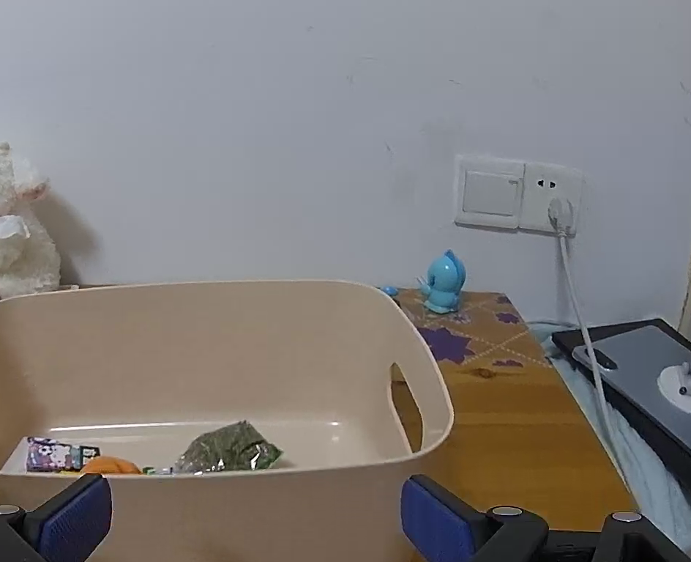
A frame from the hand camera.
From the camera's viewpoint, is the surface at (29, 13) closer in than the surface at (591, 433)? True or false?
false
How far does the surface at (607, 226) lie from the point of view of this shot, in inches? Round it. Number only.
27
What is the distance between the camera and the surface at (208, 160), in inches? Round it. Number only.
25
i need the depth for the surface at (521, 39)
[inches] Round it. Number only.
24
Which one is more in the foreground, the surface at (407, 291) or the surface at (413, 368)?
surface at (413, 368)
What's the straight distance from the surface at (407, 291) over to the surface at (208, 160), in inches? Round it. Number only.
12
